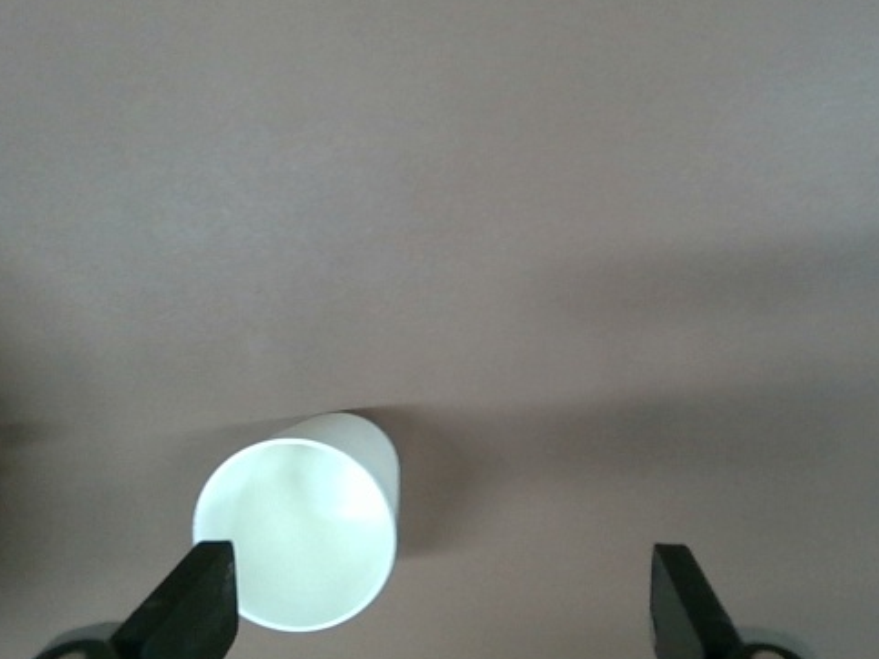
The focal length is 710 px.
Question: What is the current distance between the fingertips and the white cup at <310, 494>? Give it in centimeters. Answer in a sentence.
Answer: The fingertips are 19.9 cm from the white cup at <310, 494>.

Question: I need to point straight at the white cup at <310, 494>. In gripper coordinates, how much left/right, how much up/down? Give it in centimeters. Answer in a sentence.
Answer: The in-plane displacement from the gripper axis to the white cup at <310, 494> amounts to 7.7 cm left and 4.1 cm down.

